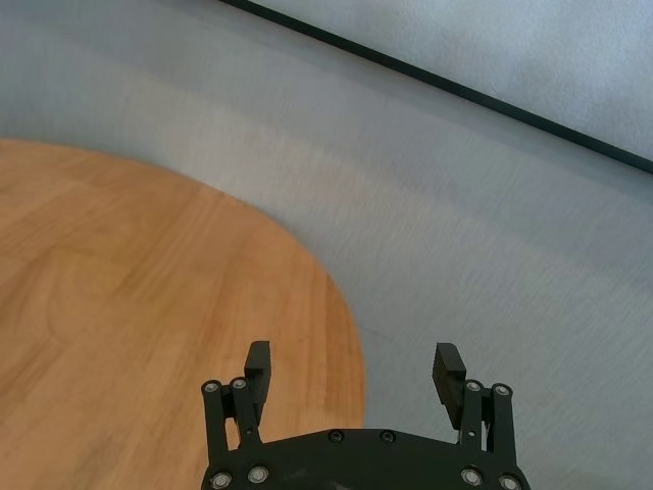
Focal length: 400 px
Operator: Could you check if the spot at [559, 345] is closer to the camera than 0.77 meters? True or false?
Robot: true
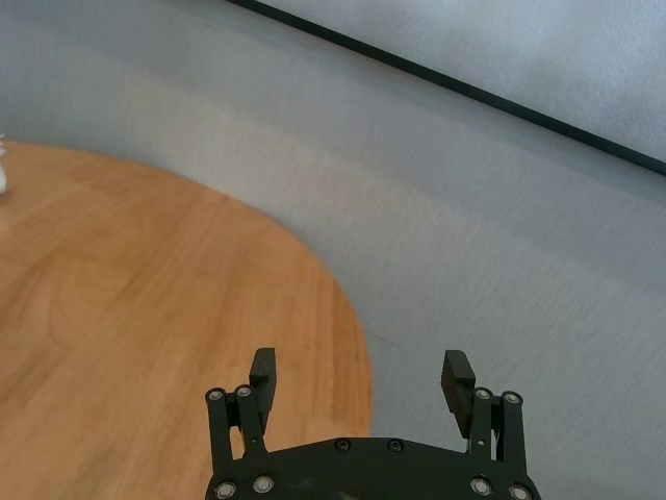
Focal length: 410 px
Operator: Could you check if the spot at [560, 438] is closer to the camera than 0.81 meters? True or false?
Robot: true
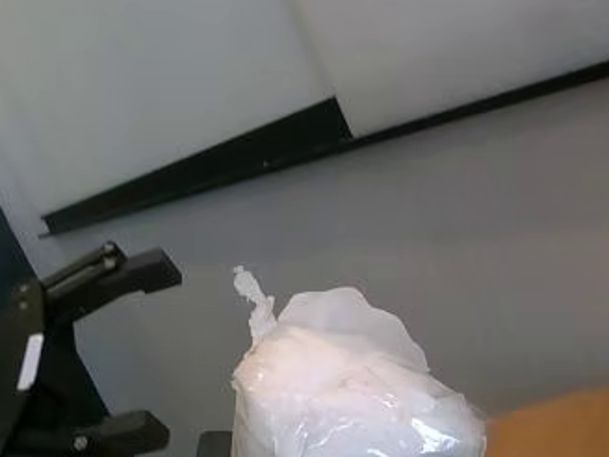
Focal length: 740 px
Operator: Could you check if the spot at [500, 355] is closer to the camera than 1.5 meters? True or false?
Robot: true
